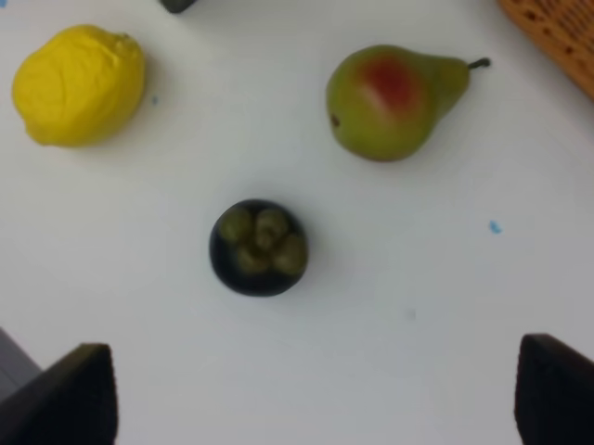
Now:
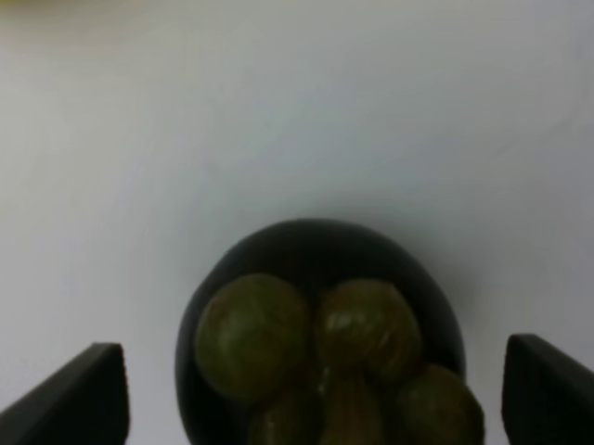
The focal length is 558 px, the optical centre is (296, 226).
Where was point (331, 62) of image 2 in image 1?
[210, 150]
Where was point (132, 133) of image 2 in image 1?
[137, 188]
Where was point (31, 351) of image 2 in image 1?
[102, 288]
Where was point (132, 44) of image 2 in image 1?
[134, 155]
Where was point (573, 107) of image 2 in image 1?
[299, 152]
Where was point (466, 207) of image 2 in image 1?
[271, 195]
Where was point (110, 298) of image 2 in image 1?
[135, 258]
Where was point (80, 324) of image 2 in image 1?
[123, 272]
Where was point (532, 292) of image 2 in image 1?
[303, 224]
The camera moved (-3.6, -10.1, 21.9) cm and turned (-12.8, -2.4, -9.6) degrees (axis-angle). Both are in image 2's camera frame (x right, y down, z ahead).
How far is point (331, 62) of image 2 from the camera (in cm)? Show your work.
In image 1: (210, 150)
Lens distortion: small
Corrected for the turn = (210, 150) rotated by (12.8, 2.4, 9.6) degrees = (255, 6)
Parallax in x = 255 - 331 = -76 px
Pixels from centre = 255 - 296 = -41 px
Depth = (focal length × move right - pixels from centre × move ahead) / parallax = (558 × (-3.6) - (-41) × 21.9) / (-76) = (-2008.8 - (-897.9)) / (-76) = -1110.9 / (-76) = 14.6 cm
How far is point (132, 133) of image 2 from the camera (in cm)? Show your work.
In image 1: (137, 188)
Lens distortion: small
Corrected for the turn = (137, 188) rotated by (12.8, 2.4, 9.6) degrees = (175, 35)
Parallax in y = 35 - 133 = -98 px
Pixels from centre = 35 - 226 = -191 px
Depth = (focal length × move down - pixels from centre × move ahead) / parallax = (558 × (-10.1) - (-191) × 21.9) / (-98) = (-5635.8 - (-4182.9)) / (-98) = -1452.9 / (-98) = 14.8 cm
